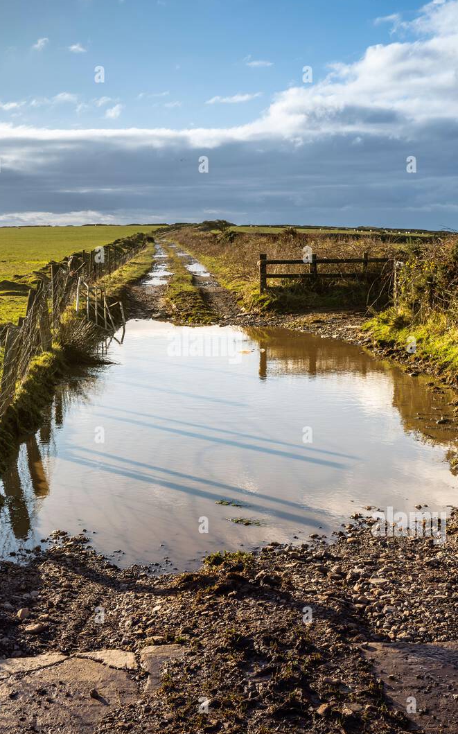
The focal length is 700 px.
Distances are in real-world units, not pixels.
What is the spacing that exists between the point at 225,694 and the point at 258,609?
1.05 meters

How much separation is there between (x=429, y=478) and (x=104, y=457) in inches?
173

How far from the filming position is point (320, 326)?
904 inches

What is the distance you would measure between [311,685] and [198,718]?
79 cm

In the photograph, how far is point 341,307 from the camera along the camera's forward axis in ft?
85.0

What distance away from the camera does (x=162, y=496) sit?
8.18 m

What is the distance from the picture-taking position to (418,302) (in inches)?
765

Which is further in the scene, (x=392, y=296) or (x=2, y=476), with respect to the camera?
(x=392, y=296)

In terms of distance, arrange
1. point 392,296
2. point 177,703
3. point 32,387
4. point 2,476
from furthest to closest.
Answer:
1. point 392,296
2. point 32,387
3. point 2,476
4. point 177,703

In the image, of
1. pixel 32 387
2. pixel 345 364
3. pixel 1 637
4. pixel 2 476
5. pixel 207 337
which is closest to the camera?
pixel 1 637

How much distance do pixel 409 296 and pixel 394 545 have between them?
46.0 feet

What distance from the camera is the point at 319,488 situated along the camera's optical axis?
8.44 m

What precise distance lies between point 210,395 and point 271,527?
20.7 feet

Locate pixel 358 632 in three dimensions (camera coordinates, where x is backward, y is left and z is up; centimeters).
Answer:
(-516, -96, -196)

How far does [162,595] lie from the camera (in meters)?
5.88

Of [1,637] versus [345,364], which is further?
[345,364]

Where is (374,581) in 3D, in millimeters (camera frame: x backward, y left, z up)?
(-6020, -1252, -1845)

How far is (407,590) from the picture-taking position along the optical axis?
5.86 meters

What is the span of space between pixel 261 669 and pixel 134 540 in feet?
8.90

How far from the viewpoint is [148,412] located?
12166mm

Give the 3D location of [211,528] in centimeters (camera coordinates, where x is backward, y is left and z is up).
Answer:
(-732, 18, -170)

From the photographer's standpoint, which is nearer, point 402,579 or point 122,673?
point 122,673

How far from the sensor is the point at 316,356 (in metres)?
18.1
